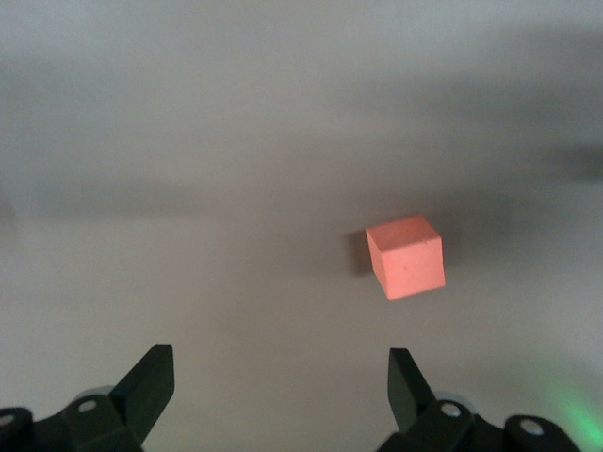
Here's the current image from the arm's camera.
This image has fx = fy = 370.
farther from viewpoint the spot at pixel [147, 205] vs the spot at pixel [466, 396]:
The spot at pixel [466, 396]
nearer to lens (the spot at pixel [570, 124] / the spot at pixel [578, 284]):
The spot at pixel [570, 124]
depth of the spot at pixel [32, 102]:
32 cm
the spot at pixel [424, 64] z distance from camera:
33 cm
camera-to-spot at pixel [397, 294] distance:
38 cm
